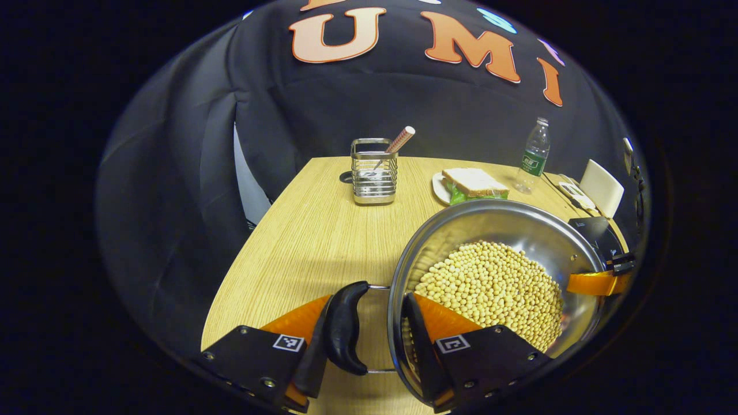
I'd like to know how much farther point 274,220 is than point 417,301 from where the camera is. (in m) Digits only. 0.157
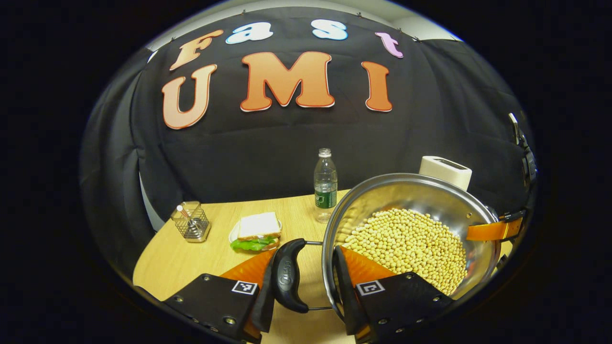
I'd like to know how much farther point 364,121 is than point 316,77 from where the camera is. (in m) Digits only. 0.106
